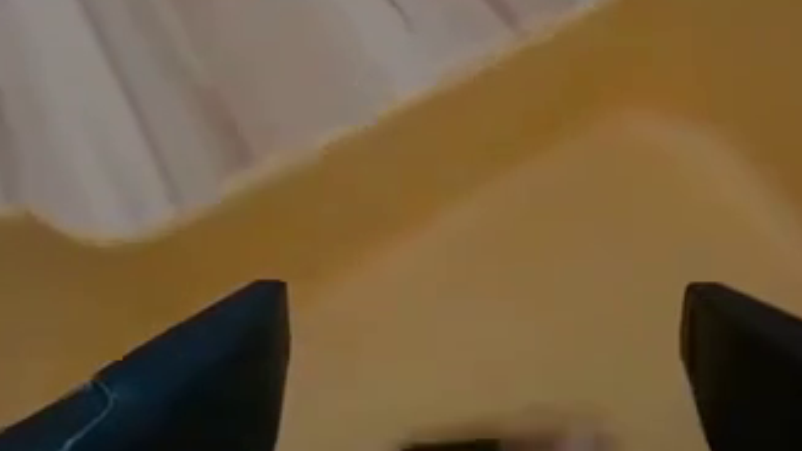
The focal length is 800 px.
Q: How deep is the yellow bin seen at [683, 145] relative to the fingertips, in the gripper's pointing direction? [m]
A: 0.111
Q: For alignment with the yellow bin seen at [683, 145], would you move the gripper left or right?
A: right
